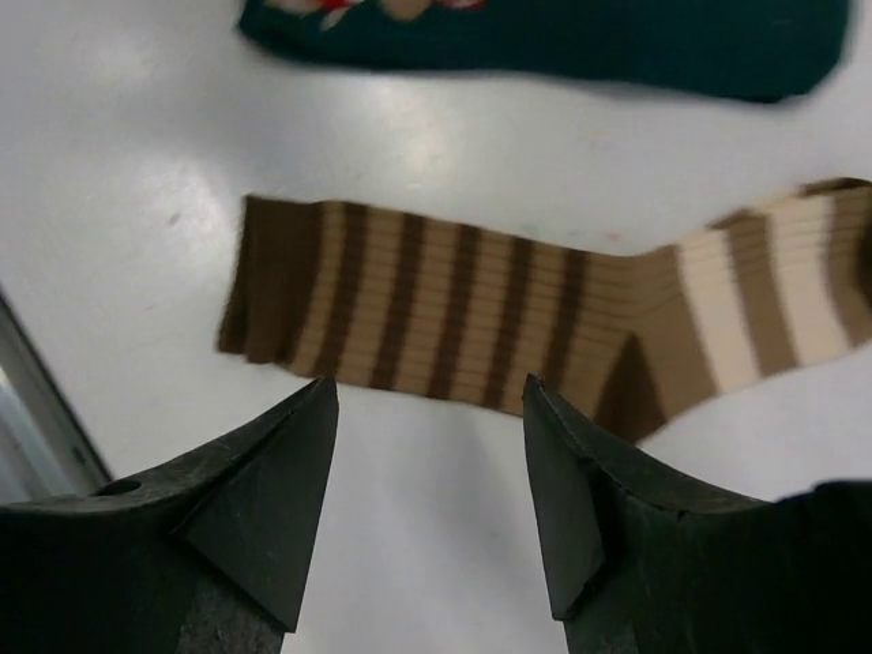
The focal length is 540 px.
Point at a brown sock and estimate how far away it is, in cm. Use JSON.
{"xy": [376, 299], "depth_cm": 23.2}
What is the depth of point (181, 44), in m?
0.22
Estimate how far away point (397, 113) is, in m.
0.23
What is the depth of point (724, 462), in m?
0.26
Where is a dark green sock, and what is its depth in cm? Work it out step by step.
Location: (767, 51)
Edges: (273, 50), (841, 50)
Span in the image = 841 - 273 = 568 px
Real span ≈ 25.0 cm
Depth = focal length × real span / span in the image = 540 × 25.0 / 568 = 23.8 cm
